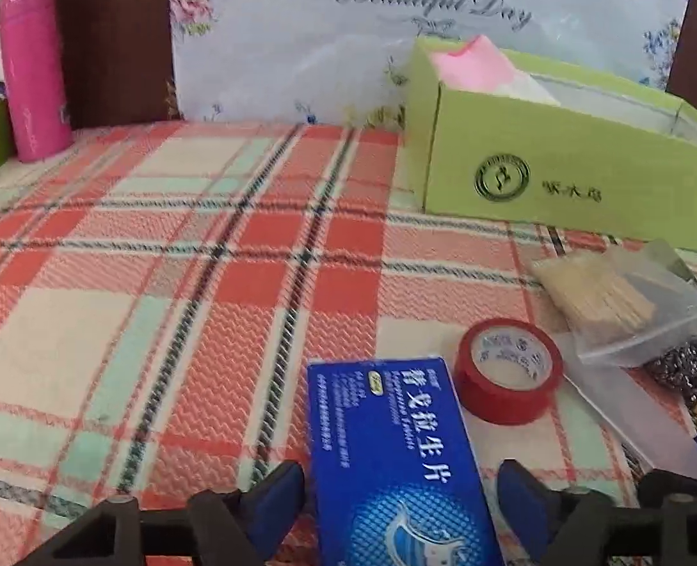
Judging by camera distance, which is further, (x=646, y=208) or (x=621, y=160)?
(x=646, y=208)

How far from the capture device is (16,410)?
0.173m

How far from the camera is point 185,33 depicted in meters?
0.395

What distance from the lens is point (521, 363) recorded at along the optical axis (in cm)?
19.0

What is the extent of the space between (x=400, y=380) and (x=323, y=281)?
3.73 inches

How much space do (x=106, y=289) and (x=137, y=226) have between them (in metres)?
0.062

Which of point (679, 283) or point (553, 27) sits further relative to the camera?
point (553, 27)

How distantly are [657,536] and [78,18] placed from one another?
1.898ft

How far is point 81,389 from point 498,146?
25.9 centimetres

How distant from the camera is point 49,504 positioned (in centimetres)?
14.1

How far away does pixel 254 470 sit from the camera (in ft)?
0.536

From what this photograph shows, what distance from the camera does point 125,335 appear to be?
212mm

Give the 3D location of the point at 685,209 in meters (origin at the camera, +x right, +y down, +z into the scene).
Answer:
(0.243, -0.064, 0.284)

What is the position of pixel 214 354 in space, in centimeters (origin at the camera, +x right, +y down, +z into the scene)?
(-6.0, 3.1, 20.6)

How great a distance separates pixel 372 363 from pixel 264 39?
14.06 inches

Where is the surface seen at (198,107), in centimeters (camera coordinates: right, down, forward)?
(-15.4, -18.2, 44.8)

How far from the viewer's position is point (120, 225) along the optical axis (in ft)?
0.933

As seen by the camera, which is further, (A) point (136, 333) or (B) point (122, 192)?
(B) point (122, 192)

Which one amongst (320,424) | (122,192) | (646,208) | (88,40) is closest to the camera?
(320,424)

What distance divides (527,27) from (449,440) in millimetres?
386

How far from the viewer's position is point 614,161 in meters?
0.267

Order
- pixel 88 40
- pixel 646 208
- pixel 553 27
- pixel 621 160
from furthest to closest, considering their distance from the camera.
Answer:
pixel 88 40
pixel 553 27
pixel 646 208
pixel 621 160

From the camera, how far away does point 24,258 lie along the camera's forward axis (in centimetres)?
25.7
